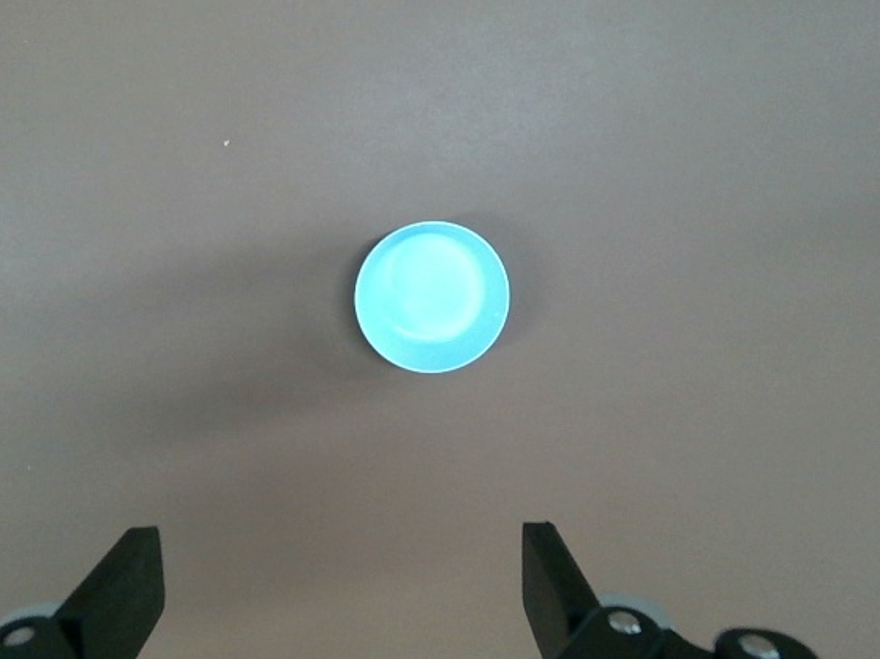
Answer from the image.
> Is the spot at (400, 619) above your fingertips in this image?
No.
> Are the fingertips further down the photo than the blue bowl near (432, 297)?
Yes.
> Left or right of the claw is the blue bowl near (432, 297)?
Right.
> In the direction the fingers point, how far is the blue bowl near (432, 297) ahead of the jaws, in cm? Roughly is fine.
36 centimetres.
